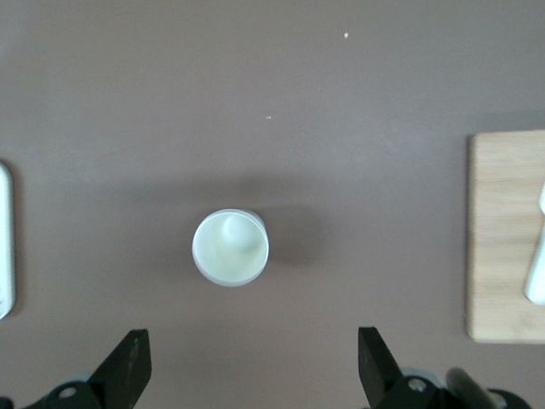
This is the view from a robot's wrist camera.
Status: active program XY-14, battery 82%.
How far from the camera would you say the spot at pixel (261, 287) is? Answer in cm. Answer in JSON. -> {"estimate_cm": 44.0}
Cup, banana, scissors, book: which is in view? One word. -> Cup
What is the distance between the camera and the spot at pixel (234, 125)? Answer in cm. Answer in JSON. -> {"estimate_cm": 42.5}
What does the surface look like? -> It is a plain, smooth grey-brown surface.
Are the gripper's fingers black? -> Yes, they're black.
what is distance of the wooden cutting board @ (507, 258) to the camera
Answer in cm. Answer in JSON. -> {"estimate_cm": 39.1}
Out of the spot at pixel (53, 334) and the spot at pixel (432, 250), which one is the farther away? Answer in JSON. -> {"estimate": "spot at pixel (53, 334)"}
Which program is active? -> The active program is XY-14.
